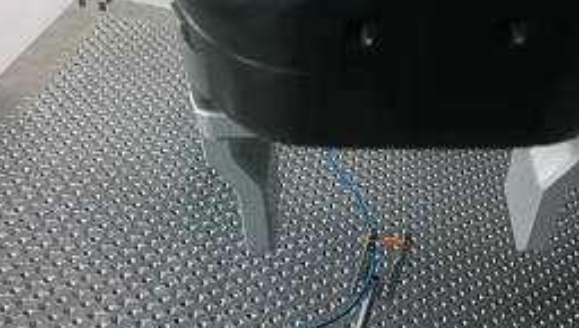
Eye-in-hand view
Input: Range to the spot at pixel <73, 84>? Give it in cm.
Output: 88.3 cm.
Input: How far off is the spot at pixel <353, 297> from the spot at pixel <505, 263>? Give it in cm.
Output: Around 18.6 cm.
Input: Any idea how far the spot at pixel <14, 84> is from the spot at pixel <73, 84>? Give it in cm.
Output: Approximately 6.5 cm.
Input: How far does the camera sit from the spot at pixel <505, 263>? Give it in cm.
Output: Maybe 72.2 cm.
Input: What is the distance between the camera and the spot at pixel <231, 292>? Give it in cm.
Output: Close to 63.5 cm.
Input: Based on this photo, what's the distance between the spot at pixel <145, 213> and the spot at pixel <209, 170>? Give it in cm.
Output: The distance is about 10.2 cm.
Input: what is distance of the spot at pixel <209, 170> to the camera
Give it in cm.
Output: That's 78.3 cm.
Input: distance camera the spot at pixel <353, 297>
Give it in cm.
Output: Close to 65.2 cm.
